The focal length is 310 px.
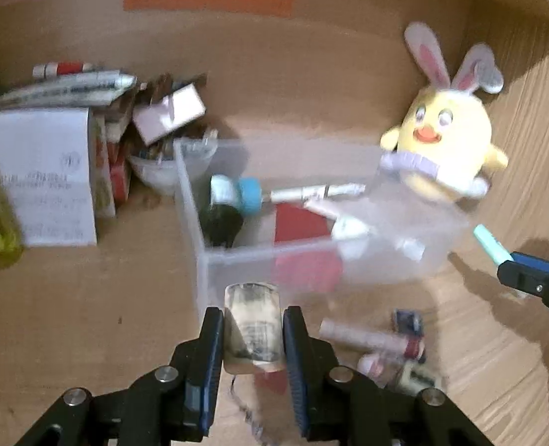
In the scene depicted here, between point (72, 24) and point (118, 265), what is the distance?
0.291 metres

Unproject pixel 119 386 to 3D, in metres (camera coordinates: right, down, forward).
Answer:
(-0.100, 0.106, 0.160)

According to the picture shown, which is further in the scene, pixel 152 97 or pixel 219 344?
pixel 152 97

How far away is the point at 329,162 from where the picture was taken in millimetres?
351

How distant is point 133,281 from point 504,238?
1.675 feet

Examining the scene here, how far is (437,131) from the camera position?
1.210 feet

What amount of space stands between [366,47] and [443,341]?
392 millimetres

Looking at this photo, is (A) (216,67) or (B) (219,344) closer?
(B) (219,344)

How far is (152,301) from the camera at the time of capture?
0.727 feet

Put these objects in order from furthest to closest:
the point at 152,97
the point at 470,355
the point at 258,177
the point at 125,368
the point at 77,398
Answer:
1. the point at 258,177
2. the point at 152,97
3. the point at 470,355
4. the point at 125,368
5. the point at 77,398

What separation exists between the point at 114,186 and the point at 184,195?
0.128 meters

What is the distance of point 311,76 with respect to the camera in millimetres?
389

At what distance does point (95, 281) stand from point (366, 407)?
23.9 cm

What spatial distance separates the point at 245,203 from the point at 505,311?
1.058 feet

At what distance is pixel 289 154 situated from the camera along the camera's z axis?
0.327 meters

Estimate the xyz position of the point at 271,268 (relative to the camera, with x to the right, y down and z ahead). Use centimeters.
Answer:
(-0.2, 2.9, 18.9)

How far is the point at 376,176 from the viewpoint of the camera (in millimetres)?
385

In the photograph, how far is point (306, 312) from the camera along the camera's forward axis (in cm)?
23.9

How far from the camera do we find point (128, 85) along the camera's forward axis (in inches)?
9.27

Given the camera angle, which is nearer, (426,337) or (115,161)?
(426,337)

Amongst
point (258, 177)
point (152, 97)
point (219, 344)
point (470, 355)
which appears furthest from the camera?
point (258, 177)

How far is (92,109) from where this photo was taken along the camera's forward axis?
0.212m

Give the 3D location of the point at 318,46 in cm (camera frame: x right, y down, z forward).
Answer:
(6.3, -24.0, 36.5)
